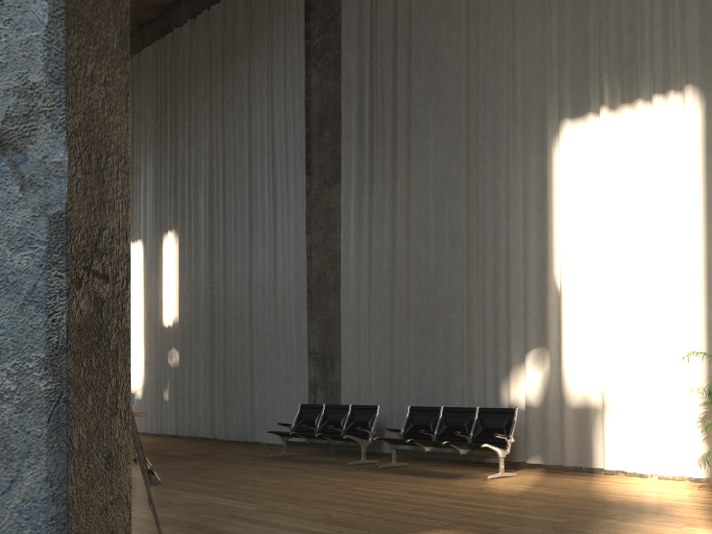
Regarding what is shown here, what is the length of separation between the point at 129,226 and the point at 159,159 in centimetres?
1773

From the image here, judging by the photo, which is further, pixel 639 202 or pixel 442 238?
pixel 442 238

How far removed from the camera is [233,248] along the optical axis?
16295 mm

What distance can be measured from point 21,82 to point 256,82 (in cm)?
1542

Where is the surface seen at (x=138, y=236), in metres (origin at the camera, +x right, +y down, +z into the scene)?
(-4.90, -0.68, 19.06)

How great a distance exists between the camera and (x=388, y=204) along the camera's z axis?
13.2 m

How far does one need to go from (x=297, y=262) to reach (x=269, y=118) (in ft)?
9.27

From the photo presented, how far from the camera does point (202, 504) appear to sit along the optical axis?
7.68 metres

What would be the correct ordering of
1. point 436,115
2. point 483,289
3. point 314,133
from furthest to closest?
point 314,133
point 436,115
point 483,289

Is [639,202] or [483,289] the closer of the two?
[639,202]

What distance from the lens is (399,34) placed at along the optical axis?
13503 millimetres

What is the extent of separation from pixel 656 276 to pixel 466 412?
281cm

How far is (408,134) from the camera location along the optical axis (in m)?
13.1

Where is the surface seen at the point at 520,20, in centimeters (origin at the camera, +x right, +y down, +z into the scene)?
(217, -323, 1186)

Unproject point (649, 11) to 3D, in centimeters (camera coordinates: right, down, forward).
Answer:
(340, -294, 1049)

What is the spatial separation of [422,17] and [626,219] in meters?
4.77

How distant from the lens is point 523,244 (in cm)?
1146

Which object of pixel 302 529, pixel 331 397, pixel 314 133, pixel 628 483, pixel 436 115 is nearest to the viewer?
pixel 302 529

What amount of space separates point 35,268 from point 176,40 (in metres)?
18.2

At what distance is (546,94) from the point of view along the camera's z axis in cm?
1131

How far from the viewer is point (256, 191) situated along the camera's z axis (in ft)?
52.2

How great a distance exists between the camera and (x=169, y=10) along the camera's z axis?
1906 centimetres

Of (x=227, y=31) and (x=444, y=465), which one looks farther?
(x=227, y=31)
